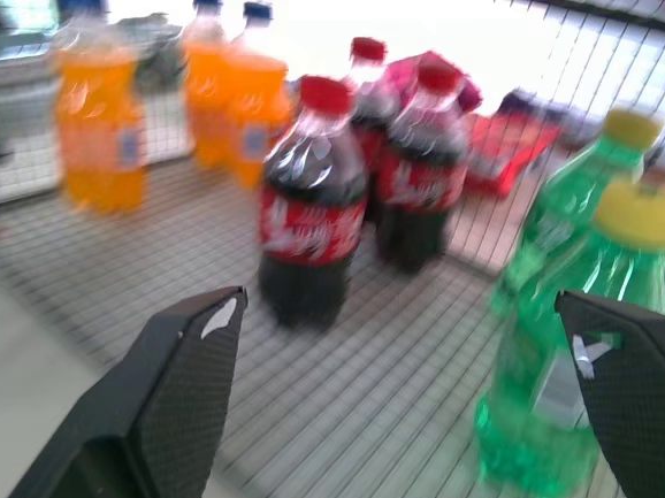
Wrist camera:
Question: If you crop this photo from the top edge downward, is the green soda bottle seen at x=560, y=213 the last of the two to be cut away, compared with the orange-drink bottle seen at x=100, y=117?
Answer: yes

Question: Which side of the cola bottle seen at x=422, y=163 would I tap, right or left as seen in the image, to move it farther from the orange-drink bottle seen at x=100, y=117?
Answer: left

Question: Would it be a mistake to describe the green soda bottle seen at x=560, y=213 as being to the left of the cola bottle seen at x=422, y=163 in this photo?
Answer: yes

Question: Shifting the green soda bottle seen at x=560, y=213 which way, right or left in the camera view, would widen the horizontal gap between it and the orange-drink bottle seen at x=100, y=117?
Answer: right

